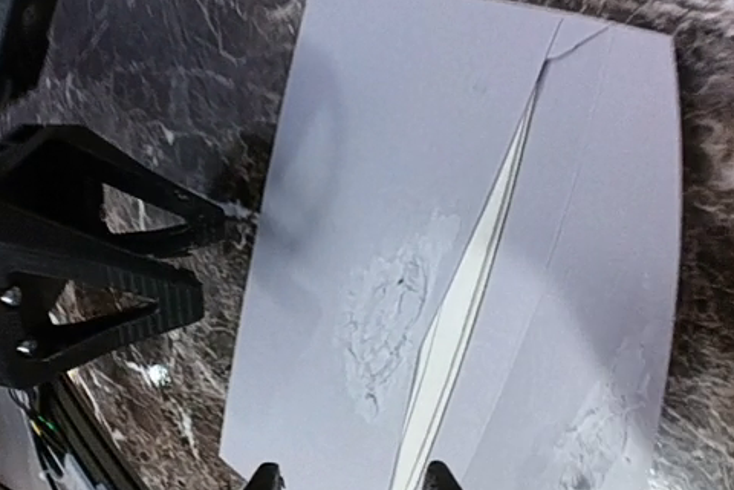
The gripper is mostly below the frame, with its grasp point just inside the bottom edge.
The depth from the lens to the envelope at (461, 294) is 16 cm.
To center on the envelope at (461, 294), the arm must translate right.
